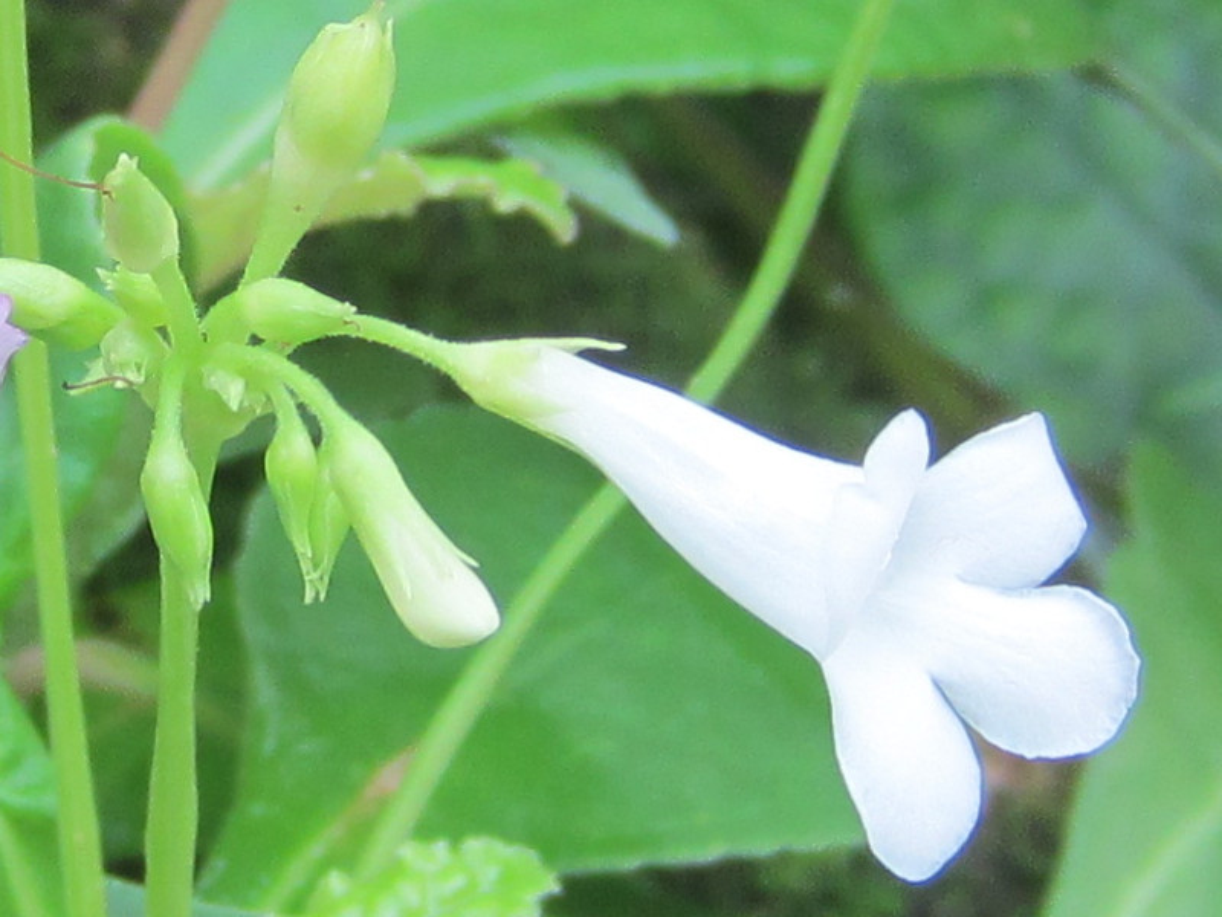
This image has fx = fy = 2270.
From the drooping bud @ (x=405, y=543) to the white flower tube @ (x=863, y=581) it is 2 cm.
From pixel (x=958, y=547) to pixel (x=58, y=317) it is 4 cm.
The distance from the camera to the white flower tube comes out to 10 cm.
